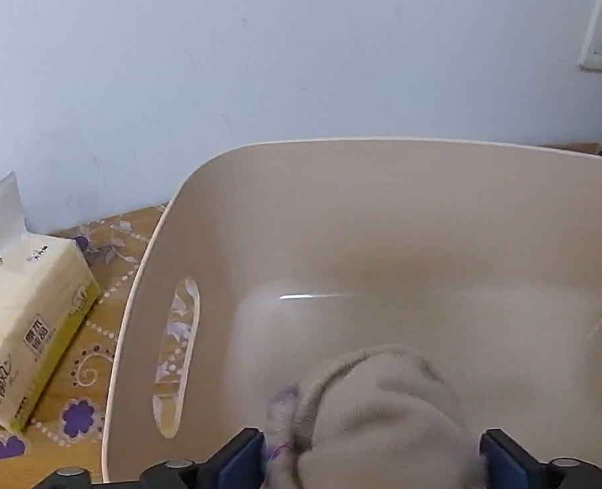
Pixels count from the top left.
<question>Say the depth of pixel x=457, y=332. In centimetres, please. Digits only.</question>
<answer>29.0</answer>
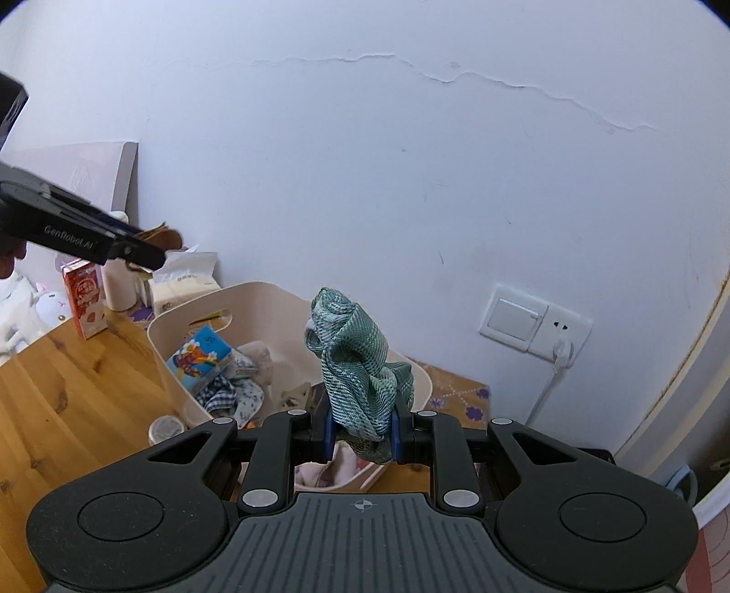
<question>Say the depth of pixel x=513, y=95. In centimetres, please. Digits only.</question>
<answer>35.6</answer>
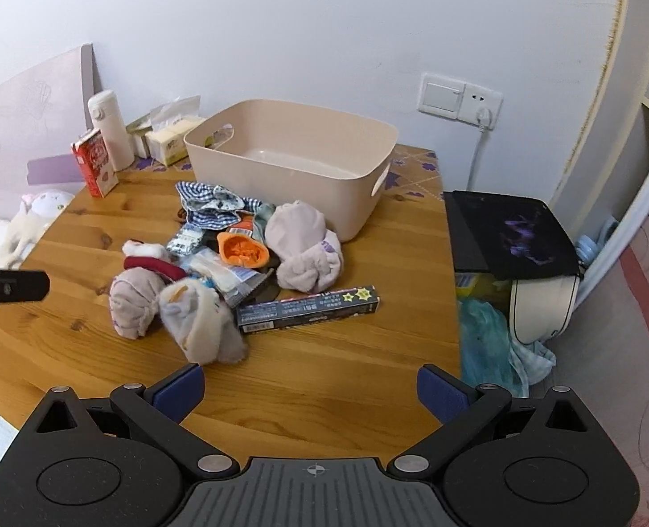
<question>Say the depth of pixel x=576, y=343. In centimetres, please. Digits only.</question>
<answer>57.2</answer>
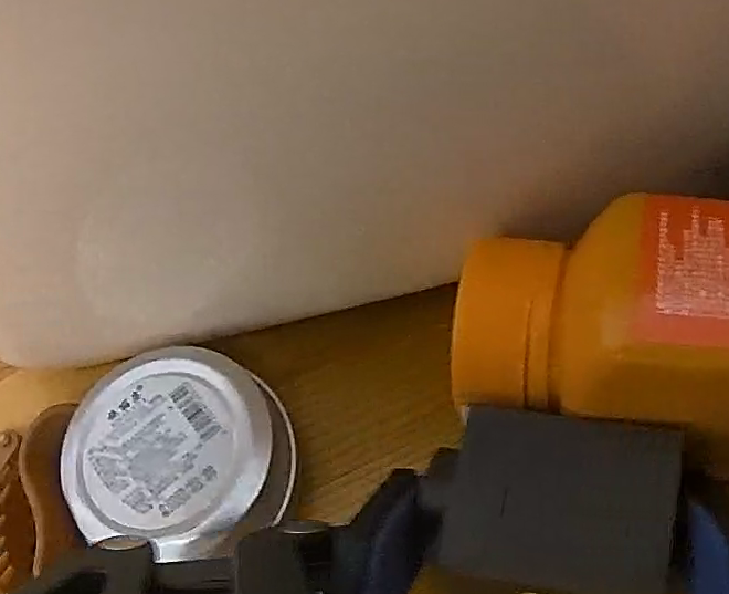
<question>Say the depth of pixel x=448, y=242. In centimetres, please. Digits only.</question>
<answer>17.0</answer>
